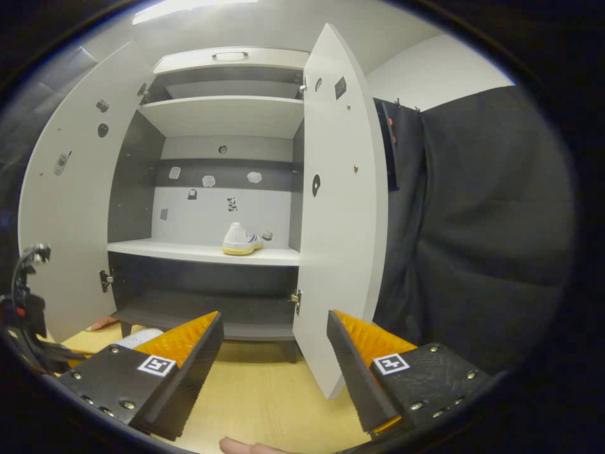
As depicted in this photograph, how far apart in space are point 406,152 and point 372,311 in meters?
1.180

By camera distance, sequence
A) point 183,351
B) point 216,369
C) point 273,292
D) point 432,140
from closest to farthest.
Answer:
1. point 183,351
2. point 216,369
3. point 273,292
4. point 432,140

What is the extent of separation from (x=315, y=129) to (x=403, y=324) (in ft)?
4.275

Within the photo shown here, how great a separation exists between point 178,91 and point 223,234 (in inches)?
26.81

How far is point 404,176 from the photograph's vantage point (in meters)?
1.041

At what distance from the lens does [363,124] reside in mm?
197

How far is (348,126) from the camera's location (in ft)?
0.769

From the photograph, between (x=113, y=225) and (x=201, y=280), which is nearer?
(x=113, y=225)

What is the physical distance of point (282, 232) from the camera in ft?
2.407

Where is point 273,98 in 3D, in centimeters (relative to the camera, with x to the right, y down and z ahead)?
(-6.6, -42.0, 46.6)

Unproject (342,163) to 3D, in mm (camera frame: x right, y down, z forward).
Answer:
(56, -97, 260)

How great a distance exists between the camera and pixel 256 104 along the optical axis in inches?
18.73

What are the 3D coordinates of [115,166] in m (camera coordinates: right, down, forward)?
(-0.453, -0.178, 0.315)

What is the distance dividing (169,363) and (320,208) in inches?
12.53

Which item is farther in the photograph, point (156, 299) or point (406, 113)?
point (406, 113)

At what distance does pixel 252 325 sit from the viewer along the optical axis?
0.473 meters

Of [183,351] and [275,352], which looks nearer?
[183,351]

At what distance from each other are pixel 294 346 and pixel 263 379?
0.138 metres

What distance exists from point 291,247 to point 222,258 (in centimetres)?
30.2

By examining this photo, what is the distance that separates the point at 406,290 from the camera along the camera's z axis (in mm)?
1088

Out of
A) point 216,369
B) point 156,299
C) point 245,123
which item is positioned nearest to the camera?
point 216,369

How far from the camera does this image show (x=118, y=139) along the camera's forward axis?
294mm

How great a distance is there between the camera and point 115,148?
293 millimetres
